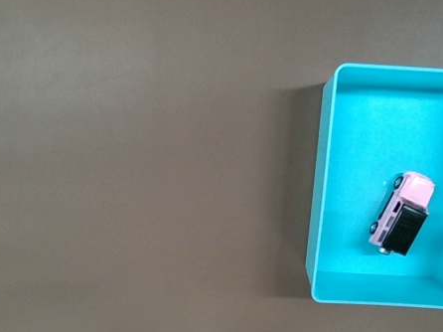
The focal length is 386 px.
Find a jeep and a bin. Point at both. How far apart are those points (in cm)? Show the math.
Jeep: pixel (399, 214), depth: about 55.5 cm
Bin: pixel (321, 189), depth: about 51.9 cm
Difference across the image: about 12.8 cm
Depth difference = 55.5 - 51.9 = 3.6 cm
Straight-line distance = sqrt(difference across the image^2 + depth difference^2) = sqrt(12.8^2 + 3.6^2) = 13.3 cm
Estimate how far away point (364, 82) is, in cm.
55.0
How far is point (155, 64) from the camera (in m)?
0.58
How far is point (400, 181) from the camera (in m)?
0.58
